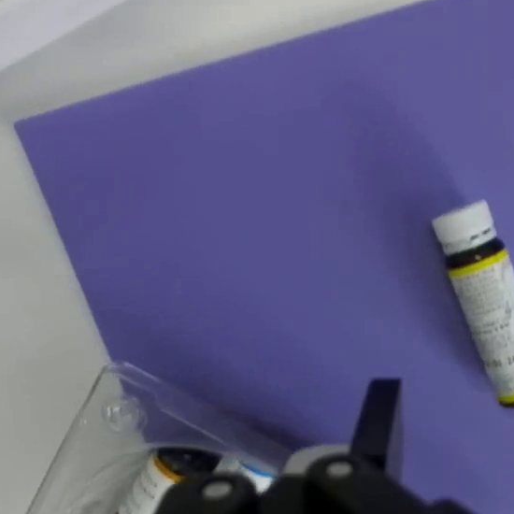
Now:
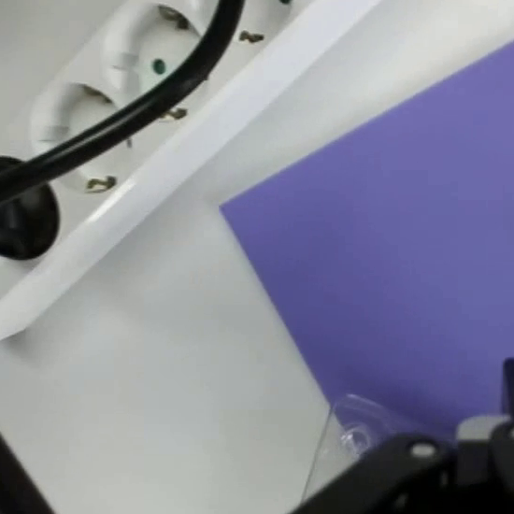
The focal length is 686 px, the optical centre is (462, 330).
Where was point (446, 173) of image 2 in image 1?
[280, 140]
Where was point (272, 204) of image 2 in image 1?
[78, 133]
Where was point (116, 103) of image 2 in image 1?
out of view
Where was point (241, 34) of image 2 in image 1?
out of view
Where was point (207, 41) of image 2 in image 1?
out of view
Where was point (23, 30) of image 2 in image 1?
out of view
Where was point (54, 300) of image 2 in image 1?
out of view
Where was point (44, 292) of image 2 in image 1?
out of view
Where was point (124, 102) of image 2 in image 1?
out of view
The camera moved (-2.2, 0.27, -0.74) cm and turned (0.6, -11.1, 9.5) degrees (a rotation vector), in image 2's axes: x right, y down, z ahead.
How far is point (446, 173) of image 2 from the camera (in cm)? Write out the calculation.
Match in image 1: (280, 140)
Lens distortion: small
Without the rotation = (280, 140) rotated by (-0.6, 11.1, -9.5) degrees = (390, 175)
Shift in x = 390 - 446 = -56 px
Pixels from centre = 390 - 462 = -72 px
Depth = (focal length · move right - pixels from centre · move ahead) / shift = (686 · (-2.2) - (-72) · (-0.74)) / (-56) = (-1509.2 - 53.28) / (-56) = -1562.48 / (-56) = 27.9 cm
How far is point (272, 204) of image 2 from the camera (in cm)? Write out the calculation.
Match in image 1: (78, 133)
Lens distortion: small
Without the rotation = (78, 133) rotated by (-0.6, 11.1, -9.5) degrees = (214, 207)
Shift in x = 214 - 272 = -58 px
Pixels from centre = 214 - 462 = -248 px
Depth = (focal length · move right - pixels from centre · move ahead) / shift = (686 · (-2.2) - (-248) · (-0.74)) / (-58) = (-1509.2 - 183.52) / (-58) = -1692.72 / (-58) = 29.2 cm
